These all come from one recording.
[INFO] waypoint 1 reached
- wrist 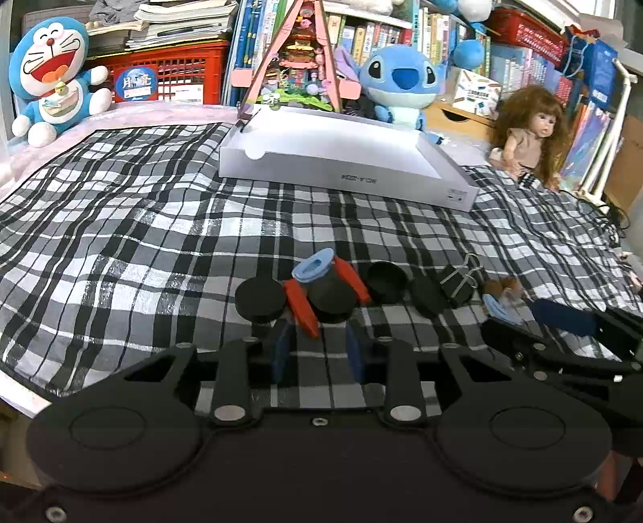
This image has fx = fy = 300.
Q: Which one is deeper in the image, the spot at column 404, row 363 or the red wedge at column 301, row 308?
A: red wedge at column 301, row 308
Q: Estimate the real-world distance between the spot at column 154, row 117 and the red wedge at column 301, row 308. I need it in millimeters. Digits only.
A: 461
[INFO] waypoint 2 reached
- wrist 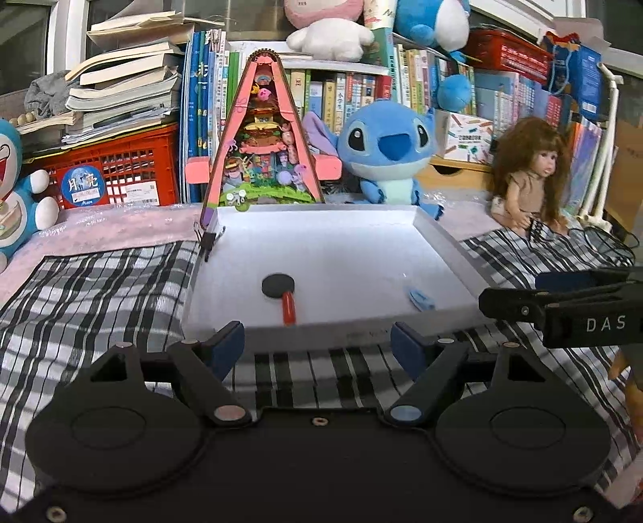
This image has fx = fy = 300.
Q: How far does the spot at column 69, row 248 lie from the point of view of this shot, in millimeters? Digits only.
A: 322
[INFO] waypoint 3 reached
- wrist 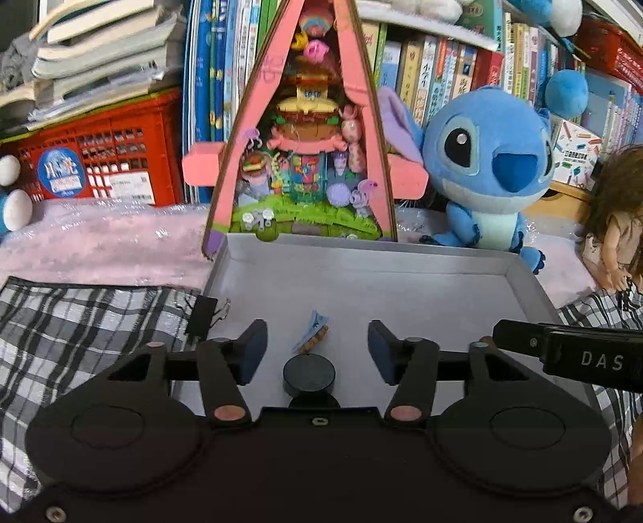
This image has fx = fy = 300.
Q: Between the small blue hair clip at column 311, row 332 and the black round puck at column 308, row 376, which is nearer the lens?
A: black round puck
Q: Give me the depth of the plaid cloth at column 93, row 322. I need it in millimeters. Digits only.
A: 191
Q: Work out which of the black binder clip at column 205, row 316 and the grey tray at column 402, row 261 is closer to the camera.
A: black binder clip
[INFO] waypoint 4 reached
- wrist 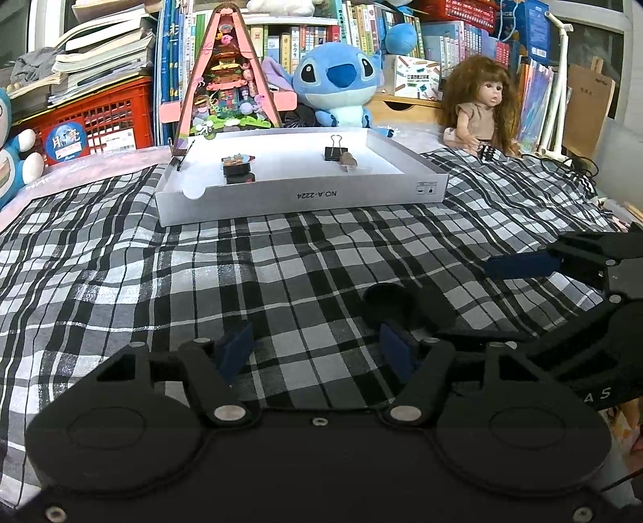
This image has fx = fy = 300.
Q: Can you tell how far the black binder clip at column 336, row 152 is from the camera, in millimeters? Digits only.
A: 402
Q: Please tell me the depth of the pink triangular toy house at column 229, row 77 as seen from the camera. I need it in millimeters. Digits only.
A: 384
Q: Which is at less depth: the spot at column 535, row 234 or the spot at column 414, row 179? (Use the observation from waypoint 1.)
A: spot at column 414, row 179
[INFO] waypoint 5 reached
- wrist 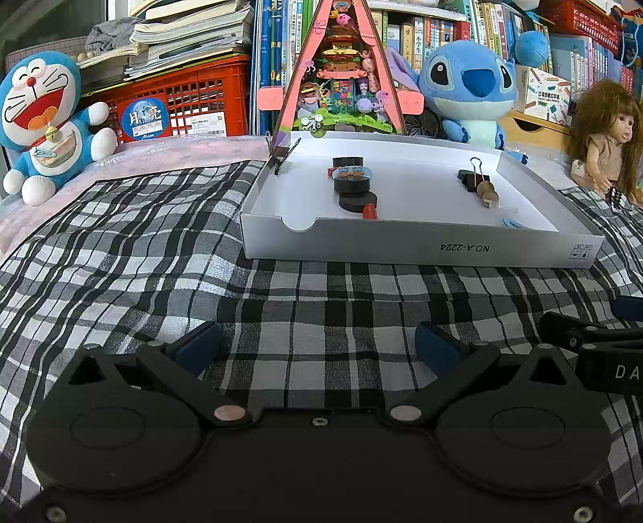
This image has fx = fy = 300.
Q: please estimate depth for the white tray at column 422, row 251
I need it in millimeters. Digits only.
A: 184
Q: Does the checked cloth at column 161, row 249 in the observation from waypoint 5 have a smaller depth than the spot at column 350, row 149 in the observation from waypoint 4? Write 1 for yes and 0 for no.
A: 1
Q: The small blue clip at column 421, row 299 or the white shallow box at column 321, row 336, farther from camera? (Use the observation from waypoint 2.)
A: small blue clip
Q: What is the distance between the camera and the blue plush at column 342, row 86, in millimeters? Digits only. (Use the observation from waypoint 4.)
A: 419
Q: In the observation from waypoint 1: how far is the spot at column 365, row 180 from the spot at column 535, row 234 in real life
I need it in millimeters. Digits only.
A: 272
